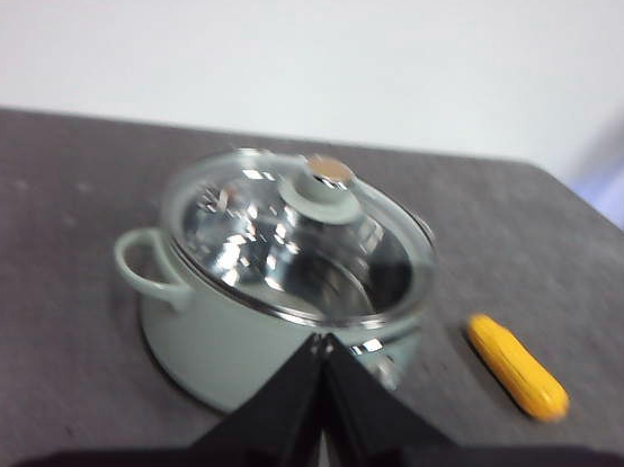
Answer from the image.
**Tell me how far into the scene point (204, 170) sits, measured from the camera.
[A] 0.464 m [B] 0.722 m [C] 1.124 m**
A

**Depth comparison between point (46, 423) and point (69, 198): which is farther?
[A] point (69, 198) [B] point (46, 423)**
A

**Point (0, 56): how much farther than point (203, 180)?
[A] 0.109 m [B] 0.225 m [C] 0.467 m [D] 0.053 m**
B

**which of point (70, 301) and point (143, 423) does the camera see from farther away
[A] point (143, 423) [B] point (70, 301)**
B

